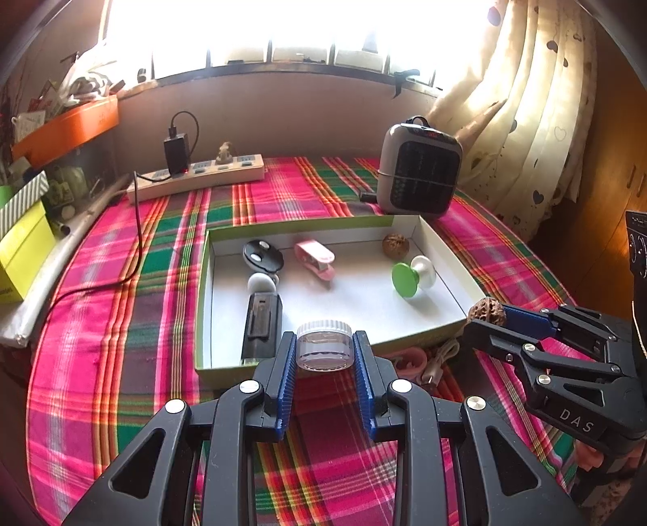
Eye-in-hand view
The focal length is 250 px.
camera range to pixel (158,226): 27.7 centimetres.
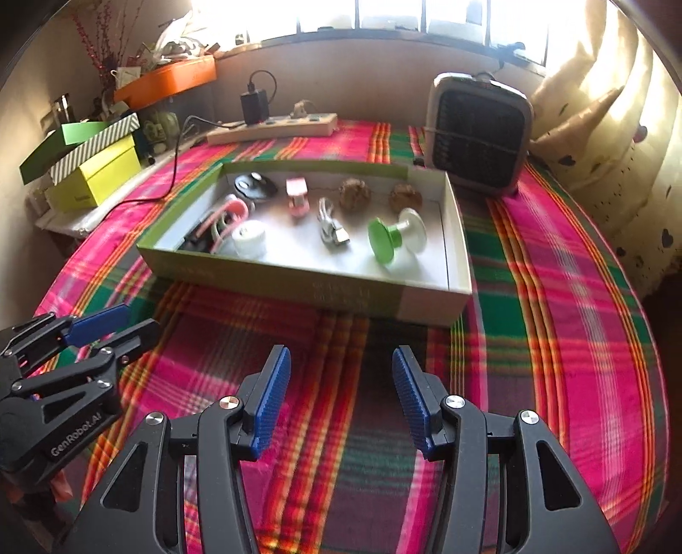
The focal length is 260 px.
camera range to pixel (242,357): 14.3 centimetres.
